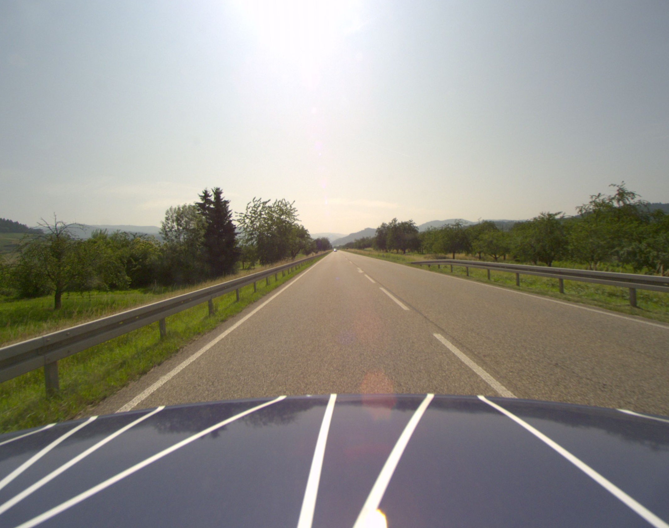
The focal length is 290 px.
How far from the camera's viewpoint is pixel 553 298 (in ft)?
28.5

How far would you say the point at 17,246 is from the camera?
2053 cm

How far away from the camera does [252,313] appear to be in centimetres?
785

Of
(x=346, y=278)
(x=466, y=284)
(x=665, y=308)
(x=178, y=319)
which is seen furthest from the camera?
(x=346, y=278)

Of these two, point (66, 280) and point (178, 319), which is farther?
point (66, 280)

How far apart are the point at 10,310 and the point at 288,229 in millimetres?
24775

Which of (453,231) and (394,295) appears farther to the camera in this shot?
(453,231)

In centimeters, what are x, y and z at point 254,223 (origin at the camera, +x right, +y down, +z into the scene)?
(-970, -488, 3408)

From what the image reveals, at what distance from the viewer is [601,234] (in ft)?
77.3

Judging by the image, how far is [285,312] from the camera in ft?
26.0

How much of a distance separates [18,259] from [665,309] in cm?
3511

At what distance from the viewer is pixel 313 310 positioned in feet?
26.1

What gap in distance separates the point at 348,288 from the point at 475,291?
4831 millimetres

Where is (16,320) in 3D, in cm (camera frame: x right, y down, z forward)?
(-2206, 387, 1995)

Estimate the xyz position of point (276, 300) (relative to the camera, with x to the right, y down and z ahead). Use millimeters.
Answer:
(-2019, 1233, 9867)

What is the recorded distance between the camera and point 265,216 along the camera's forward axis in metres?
33.0

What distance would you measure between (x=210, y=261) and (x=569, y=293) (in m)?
44.8

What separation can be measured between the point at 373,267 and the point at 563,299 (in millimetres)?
16292

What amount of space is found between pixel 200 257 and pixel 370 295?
117ft

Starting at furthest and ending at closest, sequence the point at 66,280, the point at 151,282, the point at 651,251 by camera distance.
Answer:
1. the point at 151,282
2. the point at 66,280
3. the point at 651,251

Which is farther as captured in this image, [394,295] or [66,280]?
[66,280]

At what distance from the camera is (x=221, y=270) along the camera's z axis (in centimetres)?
4724

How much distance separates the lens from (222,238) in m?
46.2
